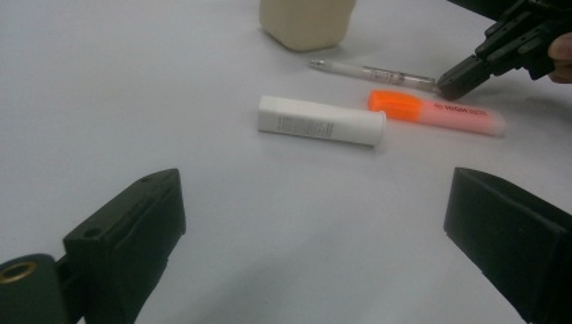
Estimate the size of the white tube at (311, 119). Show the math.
Real size ≈ 8.6 cm
Endpoints: (259, 112), (382, 130)
Size in pixels = √((382 − 259)² + (130 − 112)²) = 124 px
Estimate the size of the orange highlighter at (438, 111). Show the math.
Real size ≈ 12.0 cm
Endpoints: (368, 100), (505, 123)
Size in pixels = √((505 − 368)² + (123 − 100)²) = 139 px
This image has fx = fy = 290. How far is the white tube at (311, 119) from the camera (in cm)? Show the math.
Depth = focal length × real size / size in pixels = 290 × 8.6 / 124 = 20.1 cm
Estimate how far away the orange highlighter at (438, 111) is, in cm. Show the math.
Depth = focal length × real size / size in pixels = 290 × 12.0 / 139 = 25.0 cm
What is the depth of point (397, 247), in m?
0.162
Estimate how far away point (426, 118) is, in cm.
24.5
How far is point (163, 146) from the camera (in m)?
0.188
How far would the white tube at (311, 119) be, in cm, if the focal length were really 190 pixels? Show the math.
Depth = focal length × real size / size in pixels = 190 × 8.6 / 124 = 13.2 cm
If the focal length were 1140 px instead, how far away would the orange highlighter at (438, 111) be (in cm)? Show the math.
Depth = focal length × real size / size in pixels = 1140 × 12.0 / 139 = 98.4 cm
